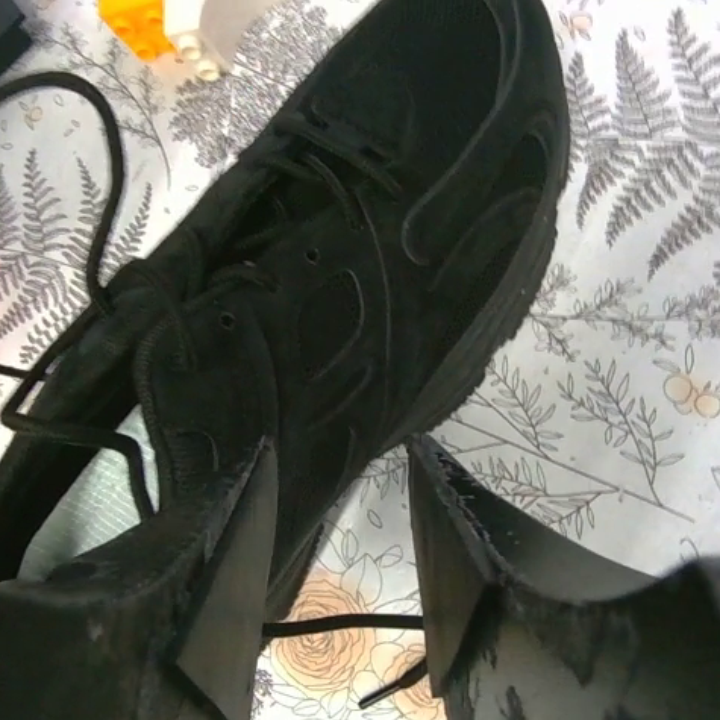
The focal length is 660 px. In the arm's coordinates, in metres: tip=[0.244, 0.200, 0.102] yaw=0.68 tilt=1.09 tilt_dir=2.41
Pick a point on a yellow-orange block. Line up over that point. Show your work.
Yellow-orange block: pixel (147, 43)
Going straight down, the gripper lands at: (421, 467)
Offset right in the image ≈ -0.116 m
Offset up in the image ≈ 0.190 m
Image right, in the arm's axes = (cos(yaw), sin(yaw)) = (cos(0.68), sin(0.68)) = (0.778, 0.629)
Image up, in the arm's axes = (-sin(yaw), cos(yaw)) = (-0.629, 0.778)
Move = offset right × image right + offset up × image up = -0.116 × (0.778, 0.629) + 0.190 × (-0.629, 0.778) = (-0.210, 0.075) m
New position = tip + move = (0.244, 0.200) + (-0.210, 0.075) = (0.034, 0.275) m
Distance to move = √((-0.210)² + 0.075²) = 0.223 m
Lined up to begin with (within 0.02 m)? 0.223 ≥ 0.02, so no
